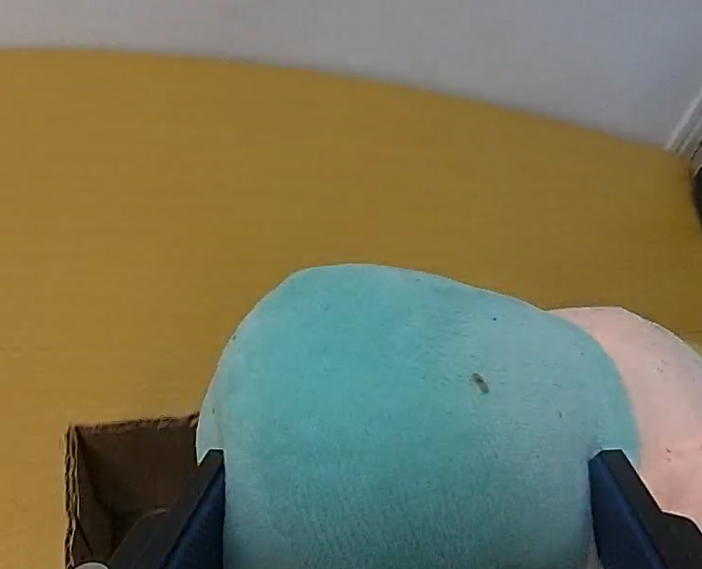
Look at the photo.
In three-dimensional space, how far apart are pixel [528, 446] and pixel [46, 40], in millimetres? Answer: That's roughly 639 millimetres.
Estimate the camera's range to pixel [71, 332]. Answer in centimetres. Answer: About 30.0 centimetres from the camera.
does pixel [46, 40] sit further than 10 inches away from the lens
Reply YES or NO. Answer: YES
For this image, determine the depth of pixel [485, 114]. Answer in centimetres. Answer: Close to 69.0 centimetres.
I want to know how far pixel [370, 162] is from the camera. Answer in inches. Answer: About 20.6 inches from the camera.
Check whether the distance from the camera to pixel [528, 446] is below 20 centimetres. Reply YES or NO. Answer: YES
